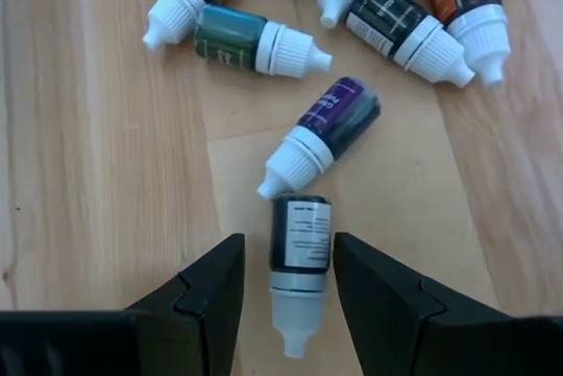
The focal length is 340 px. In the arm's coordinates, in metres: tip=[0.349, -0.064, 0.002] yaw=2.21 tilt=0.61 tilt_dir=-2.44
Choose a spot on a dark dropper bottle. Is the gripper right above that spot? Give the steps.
Dark dropper bottle: at (299, 251)
Going straight down, the gripper lands at: (292, 250)
Gap right in the picture ≈ 0.002 m
Gap up in the picture ≈ -0.002 m
Picture right, in the arm's axes = (cos(yaw), sin(yaw)) = (cos(2.21), sin(2.21)) = (-0.597, 0.803)
Picture up, in the arm's axes = (-sin(yaw), cos(yaw)) = (-0.803, -0.597)
Move = gap right * picture right + gap up * picture up = 0.002 * (-0.597, 0.803) + (-0.002) * (-0.803, -0.597) = (0.000, 0.003) m
New position = tip + move = (0.349, -0.064) + (0.000, 0.003) = (0.349, -0.061) m
Length of the move = sqrt(0.000^2 + 0.003^2) = 0.003 m
Lined up (within 0.02 m)? 0.003 < 0.02, so yes
